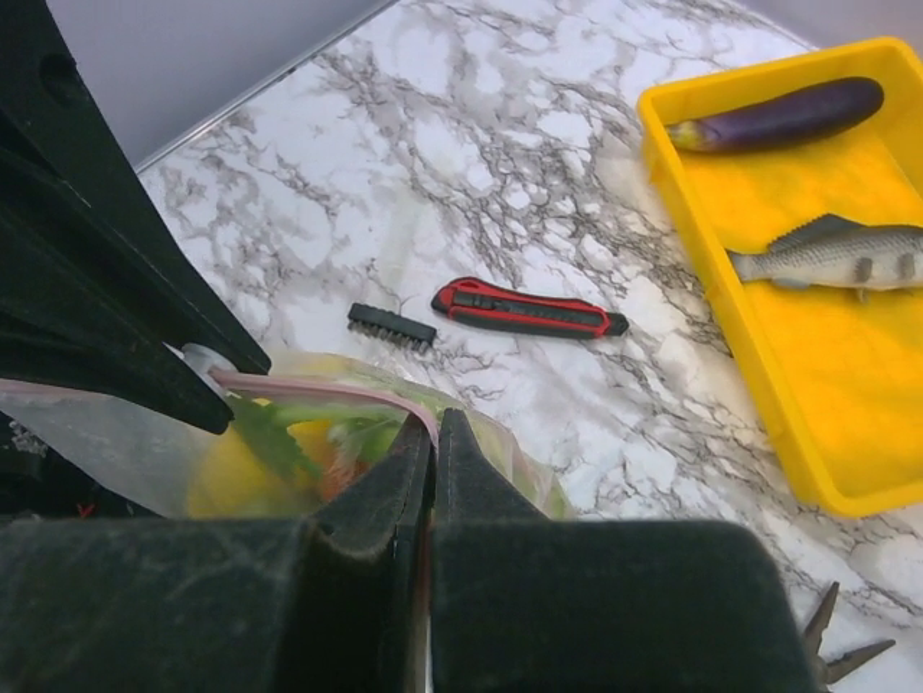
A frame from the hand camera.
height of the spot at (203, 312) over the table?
approx. 32.3 centimeters

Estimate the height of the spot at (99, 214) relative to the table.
approx. 35.1 centimeters

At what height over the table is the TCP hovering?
approx. 29.3 centimeters

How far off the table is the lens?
approx. 43.8 centimeters

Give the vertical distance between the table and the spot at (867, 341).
approx. 0.0 centimeters

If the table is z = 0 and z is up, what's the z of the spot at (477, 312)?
approx. 1.9 centimeters

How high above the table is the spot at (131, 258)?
approx. 34.2 centimeters

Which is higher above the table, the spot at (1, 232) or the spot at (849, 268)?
the spot at (1, 232)

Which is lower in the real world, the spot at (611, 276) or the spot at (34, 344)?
the spot at (611, 276)

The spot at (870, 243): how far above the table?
approx. 4.1 centimeters

